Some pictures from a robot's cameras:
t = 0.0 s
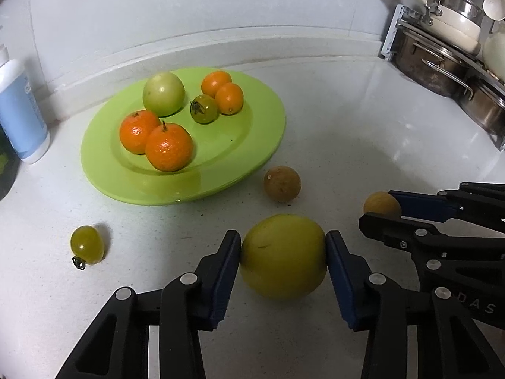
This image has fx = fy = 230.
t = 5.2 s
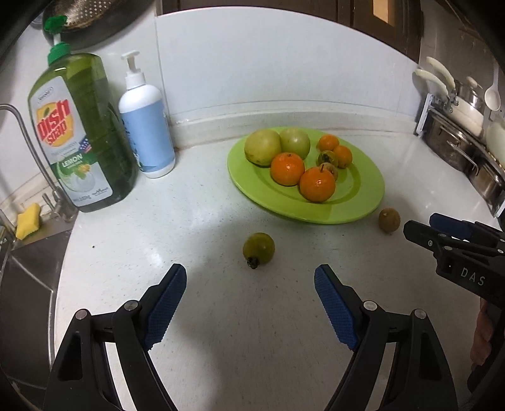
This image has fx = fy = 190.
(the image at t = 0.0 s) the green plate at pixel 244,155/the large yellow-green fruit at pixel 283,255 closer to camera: the large yellow-green fruit
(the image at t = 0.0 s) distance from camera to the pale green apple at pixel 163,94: 20.6 centimetres
